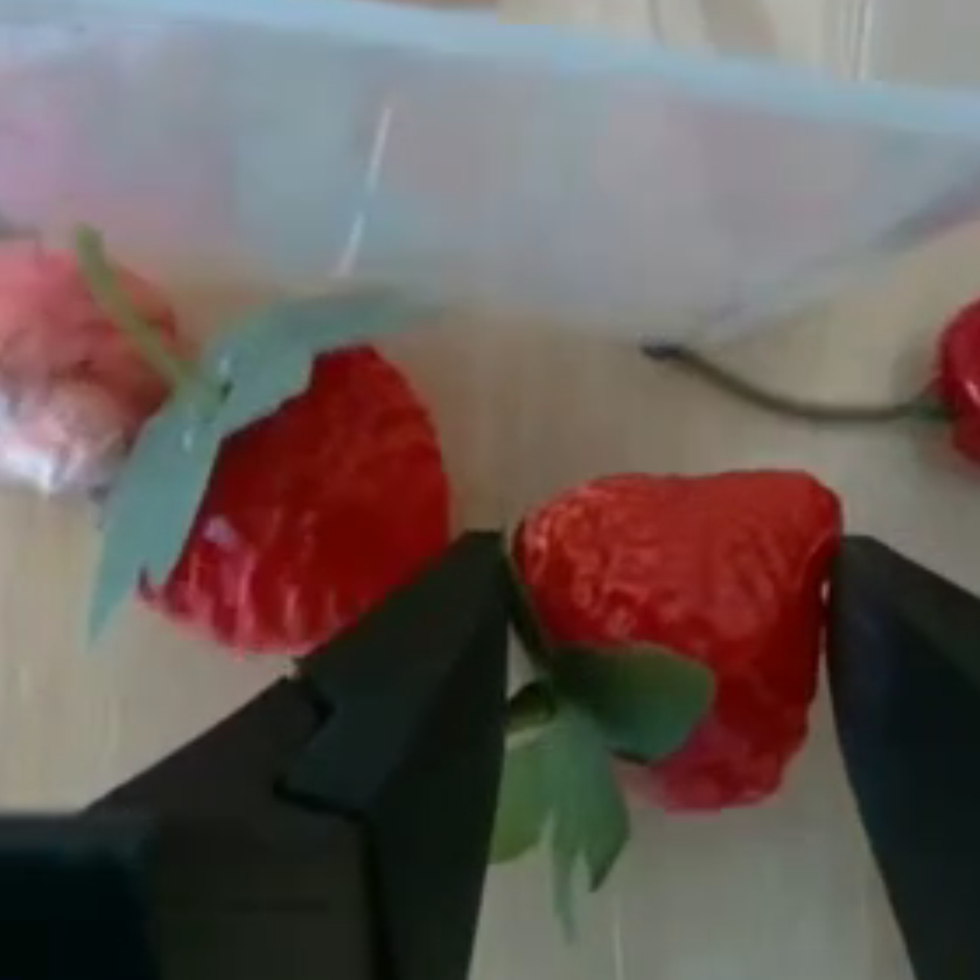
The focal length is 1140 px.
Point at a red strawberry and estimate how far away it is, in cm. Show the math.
Position in the image: (673, 561)
Edge pixels: (554, 642), (817, 642)
Size in pixels = 817 − 554 = 263 px
Real size ≈ 2.3 cm
Depth = focal length × real size ÷ size in pixels = 1140 × 2.3 ÷ 263 = 10.0 cm
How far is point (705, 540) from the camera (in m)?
0.10
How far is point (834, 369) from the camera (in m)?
0.13
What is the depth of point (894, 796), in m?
0.09
